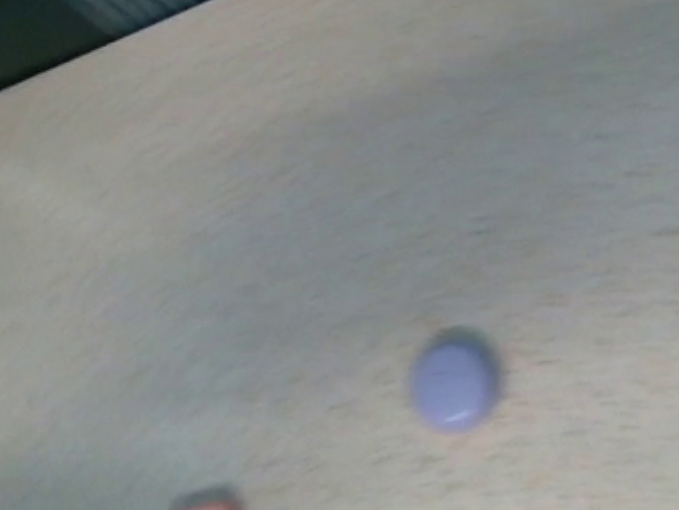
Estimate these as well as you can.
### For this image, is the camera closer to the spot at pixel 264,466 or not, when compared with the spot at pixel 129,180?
Yes

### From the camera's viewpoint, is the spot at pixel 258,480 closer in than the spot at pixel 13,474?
Yes

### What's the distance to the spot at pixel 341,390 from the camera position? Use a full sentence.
Along the camera's viewing axis, the spot at pixel 341,390 is 0.475 m out.

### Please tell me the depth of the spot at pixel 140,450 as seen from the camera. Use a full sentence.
The camera is separated from the spot at pixel 140,450 by 0.551 m.

